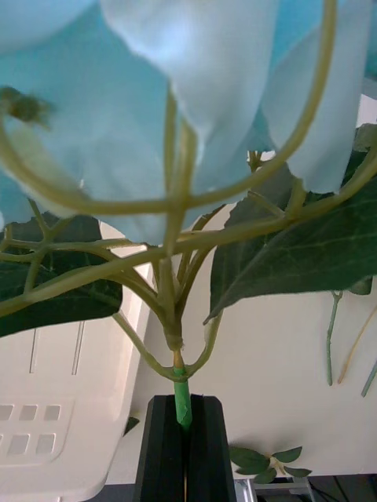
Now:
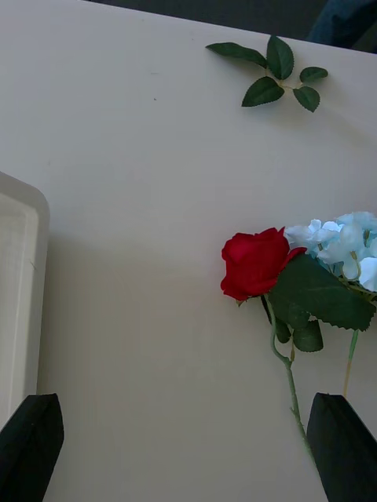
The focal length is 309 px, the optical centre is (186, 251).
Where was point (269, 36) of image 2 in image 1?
out of view
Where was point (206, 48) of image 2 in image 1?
out of view
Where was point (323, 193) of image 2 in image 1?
out of view
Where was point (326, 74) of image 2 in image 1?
out of view
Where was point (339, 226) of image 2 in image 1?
out of view
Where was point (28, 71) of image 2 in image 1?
out of view
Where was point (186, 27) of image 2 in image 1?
out of view
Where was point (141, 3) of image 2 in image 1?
out of view
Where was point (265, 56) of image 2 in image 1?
out of view
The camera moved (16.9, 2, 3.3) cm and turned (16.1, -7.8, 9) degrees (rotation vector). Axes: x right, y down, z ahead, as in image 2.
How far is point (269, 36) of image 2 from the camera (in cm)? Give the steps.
In image 1: out of view, so can't triangulate
Depth ≈ 38.1 cm
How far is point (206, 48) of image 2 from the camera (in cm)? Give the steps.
In image 1: out of view, so can't triangulate
Depth ≈ 36.4 cm
